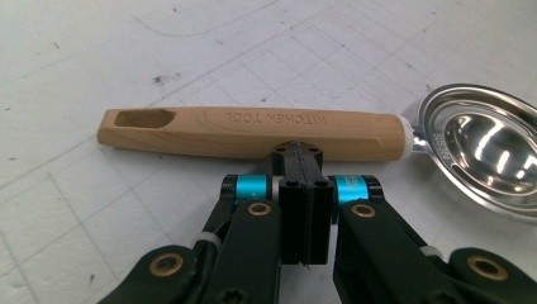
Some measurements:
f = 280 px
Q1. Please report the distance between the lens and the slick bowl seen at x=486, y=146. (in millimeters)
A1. 133 mm

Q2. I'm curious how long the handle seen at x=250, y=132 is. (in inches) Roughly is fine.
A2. 5 in

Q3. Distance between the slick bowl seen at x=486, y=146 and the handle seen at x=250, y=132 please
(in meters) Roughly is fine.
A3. 0.12 m

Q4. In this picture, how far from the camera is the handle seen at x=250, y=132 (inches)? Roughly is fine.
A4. 4 in

